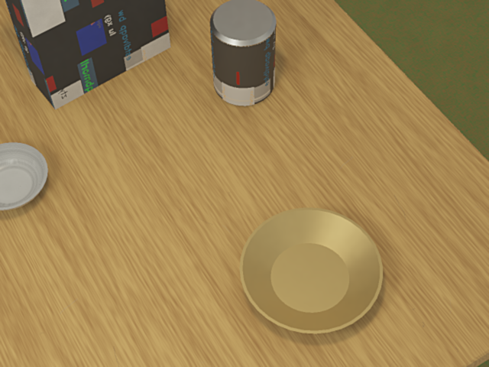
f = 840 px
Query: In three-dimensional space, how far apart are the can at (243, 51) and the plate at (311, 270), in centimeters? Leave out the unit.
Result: 25.0
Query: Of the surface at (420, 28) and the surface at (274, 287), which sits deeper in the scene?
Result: surface at (420, 28)
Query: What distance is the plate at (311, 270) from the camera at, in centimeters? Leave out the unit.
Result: 86.8
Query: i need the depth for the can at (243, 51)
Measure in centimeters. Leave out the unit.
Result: 91.8
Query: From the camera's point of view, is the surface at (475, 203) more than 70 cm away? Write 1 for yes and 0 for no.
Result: 1
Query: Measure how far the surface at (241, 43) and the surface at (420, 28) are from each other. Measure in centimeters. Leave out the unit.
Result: 155.2
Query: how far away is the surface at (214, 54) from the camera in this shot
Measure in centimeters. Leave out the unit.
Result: 95.2
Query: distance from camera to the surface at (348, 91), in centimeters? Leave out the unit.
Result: 101.1
